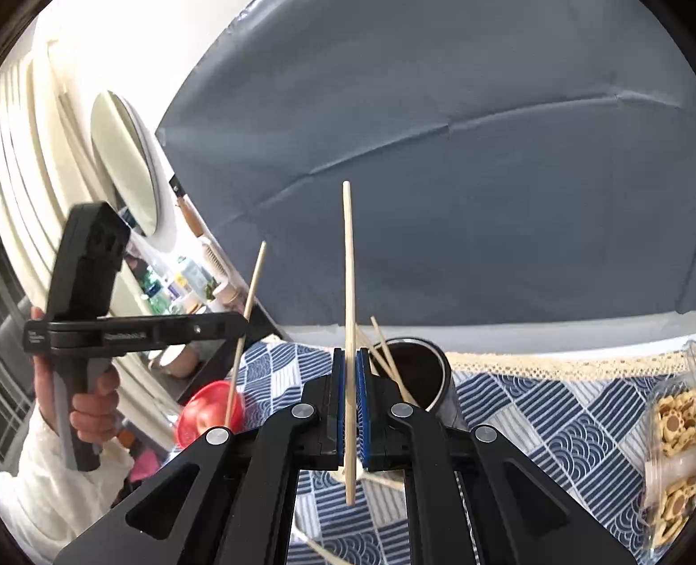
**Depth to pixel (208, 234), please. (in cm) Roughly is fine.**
61

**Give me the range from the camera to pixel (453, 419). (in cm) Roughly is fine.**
21

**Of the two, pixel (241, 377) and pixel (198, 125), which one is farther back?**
pixel (241, 377)

